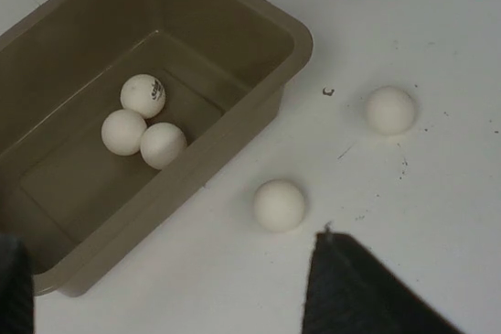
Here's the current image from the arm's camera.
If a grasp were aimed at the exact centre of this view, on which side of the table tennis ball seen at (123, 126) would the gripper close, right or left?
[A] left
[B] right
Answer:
[B]
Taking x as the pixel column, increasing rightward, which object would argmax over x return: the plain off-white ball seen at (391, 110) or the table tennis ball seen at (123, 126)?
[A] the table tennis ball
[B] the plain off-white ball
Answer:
[B]
